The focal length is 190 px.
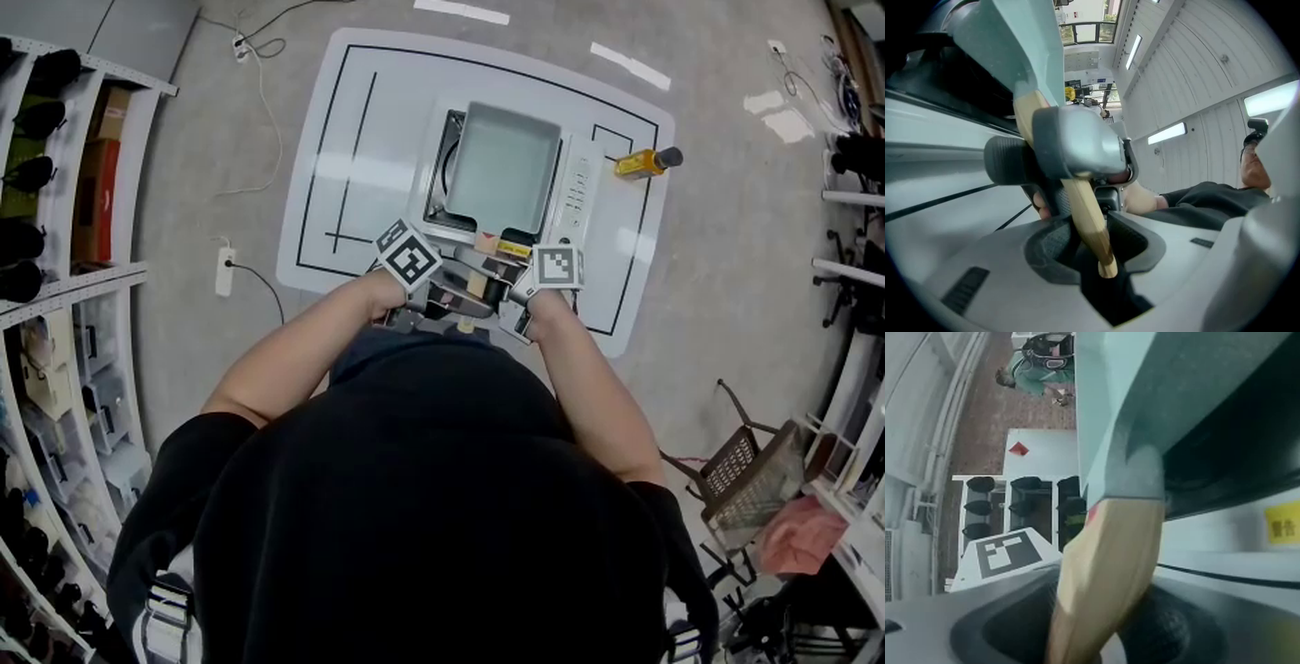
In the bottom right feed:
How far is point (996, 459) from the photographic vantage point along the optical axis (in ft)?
7.940

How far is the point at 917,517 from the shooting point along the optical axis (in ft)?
5.700

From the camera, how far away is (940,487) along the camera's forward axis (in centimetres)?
202.9

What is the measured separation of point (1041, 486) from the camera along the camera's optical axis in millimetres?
1833

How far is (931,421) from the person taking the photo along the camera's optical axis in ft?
6.965

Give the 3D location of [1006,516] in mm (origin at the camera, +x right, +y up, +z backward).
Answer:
(-788, -177, -1658)

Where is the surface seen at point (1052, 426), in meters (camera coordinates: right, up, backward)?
(-0.584, 1.041, -2.632)

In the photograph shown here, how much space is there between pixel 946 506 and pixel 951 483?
0.315 metres

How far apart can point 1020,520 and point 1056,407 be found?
1857mm

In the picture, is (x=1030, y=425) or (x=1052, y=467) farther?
(x=1030, y=425)

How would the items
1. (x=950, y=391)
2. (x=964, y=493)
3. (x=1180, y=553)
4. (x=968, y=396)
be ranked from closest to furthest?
(x=1180, y=553)
(x=964, y=493)
(x=950, y=391)
(x=968, y=396)

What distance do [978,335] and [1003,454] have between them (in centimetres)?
241.4

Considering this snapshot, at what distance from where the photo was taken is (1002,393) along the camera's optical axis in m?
2.616

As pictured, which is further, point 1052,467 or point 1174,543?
point 1052,467

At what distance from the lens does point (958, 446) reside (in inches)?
92.30

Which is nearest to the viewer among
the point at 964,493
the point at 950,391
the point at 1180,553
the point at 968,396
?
the point at 1180,553

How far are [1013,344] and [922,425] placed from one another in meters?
2.124

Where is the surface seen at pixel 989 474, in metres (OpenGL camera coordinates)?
(-1.387, 0.296, -2.366)

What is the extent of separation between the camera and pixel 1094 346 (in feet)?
0.637

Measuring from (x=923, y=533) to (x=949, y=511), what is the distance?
42.9 cm

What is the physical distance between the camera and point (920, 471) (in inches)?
78.87

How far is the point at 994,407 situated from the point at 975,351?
121.6 cm
